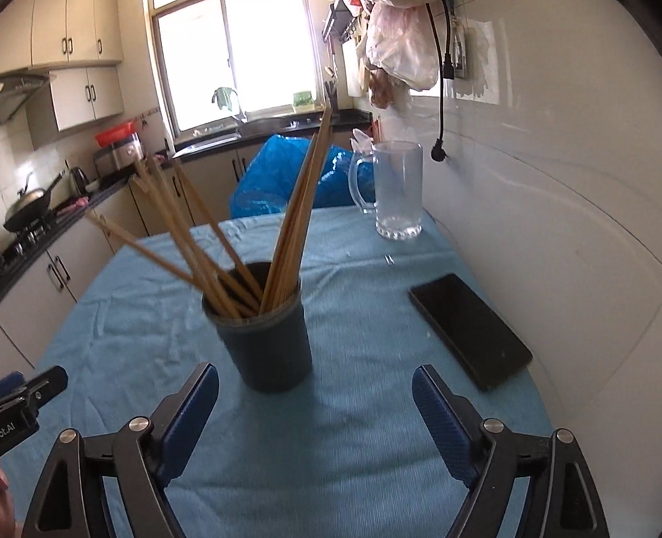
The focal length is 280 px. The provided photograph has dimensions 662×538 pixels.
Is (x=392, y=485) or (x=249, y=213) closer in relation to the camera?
(x=392, y=485)

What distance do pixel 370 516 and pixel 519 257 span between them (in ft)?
1.39

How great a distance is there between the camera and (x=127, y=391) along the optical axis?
9.31 inches

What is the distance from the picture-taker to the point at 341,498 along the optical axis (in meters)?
0.16

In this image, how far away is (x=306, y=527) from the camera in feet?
0.45

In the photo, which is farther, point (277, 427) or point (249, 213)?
point (249, 213)

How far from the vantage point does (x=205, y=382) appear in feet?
0.31

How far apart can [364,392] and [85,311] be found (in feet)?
1.63

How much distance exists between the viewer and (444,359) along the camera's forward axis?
0.840 feet

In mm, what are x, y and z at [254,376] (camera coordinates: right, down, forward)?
(-67, 94, 227)

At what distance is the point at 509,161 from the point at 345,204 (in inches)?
14.74

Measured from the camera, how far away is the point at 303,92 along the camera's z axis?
5.446 ft

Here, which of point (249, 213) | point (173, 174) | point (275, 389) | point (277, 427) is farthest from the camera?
point (173, 174)

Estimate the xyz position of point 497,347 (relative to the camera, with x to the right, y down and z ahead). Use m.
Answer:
(0.176, 0.078, 0.246)

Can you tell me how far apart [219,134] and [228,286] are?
1894 mm

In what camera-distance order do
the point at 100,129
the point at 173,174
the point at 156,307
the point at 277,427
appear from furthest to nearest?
the point at 100,129 > the point at 173,174 > the point at 156,307 > the point at 277,427

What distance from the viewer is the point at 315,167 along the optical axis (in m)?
0.20

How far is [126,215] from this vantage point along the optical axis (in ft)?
4.25

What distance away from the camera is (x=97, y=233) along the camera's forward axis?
1.03 m

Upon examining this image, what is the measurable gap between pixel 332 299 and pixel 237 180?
1.29 m

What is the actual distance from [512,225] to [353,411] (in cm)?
39.2

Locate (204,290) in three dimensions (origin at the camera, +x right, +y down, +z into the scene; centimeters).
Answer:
(-9.9, 1.5, 20.2)

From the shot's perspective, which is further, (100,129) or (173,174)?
(100,129)
